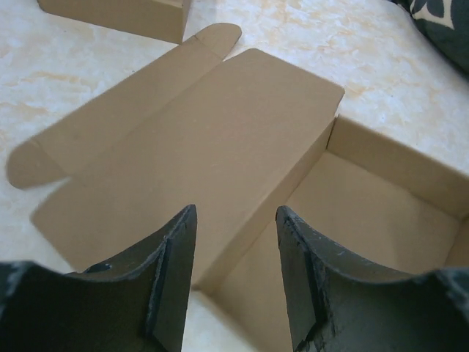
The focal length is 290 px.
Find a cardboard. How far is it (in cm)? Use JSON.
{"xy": [62, 149], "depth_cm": 31.5}
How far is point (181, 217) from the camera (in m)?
0.127
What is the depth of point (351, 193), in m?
0.370
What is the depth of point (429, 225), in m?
0.354
